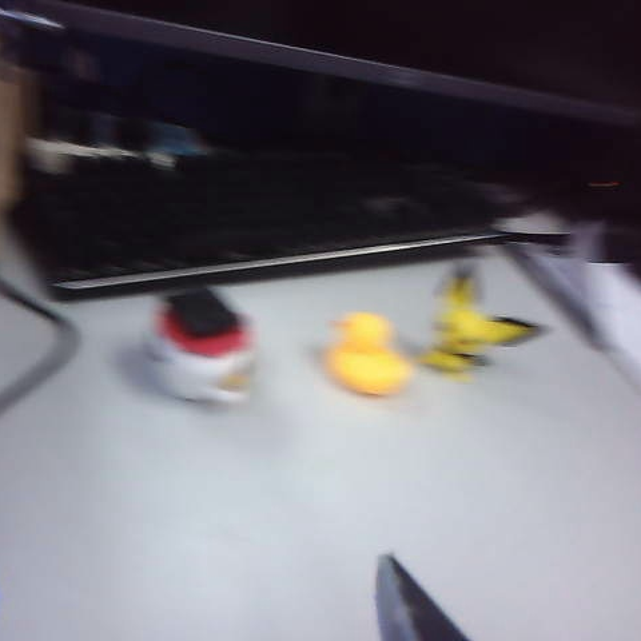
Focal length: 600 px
Operator: If the photo were rotated a quarter turn clockwise, would the white doll at x=202, y=349 end up nearer the top or bottom?
Robot: top
Operator: Suppose the white doll at x=202, y=349 and the duck at x=369, y=357 swapped positions. From the camera's view, which side of the duck at x=369, y=357 would the white doll at x=202, y=349 sit on, left or right?
Robot: right
Operator: If this image were spun half a turn, would the gripper appear right of the duck at x=369, y=357?
Robot: yes
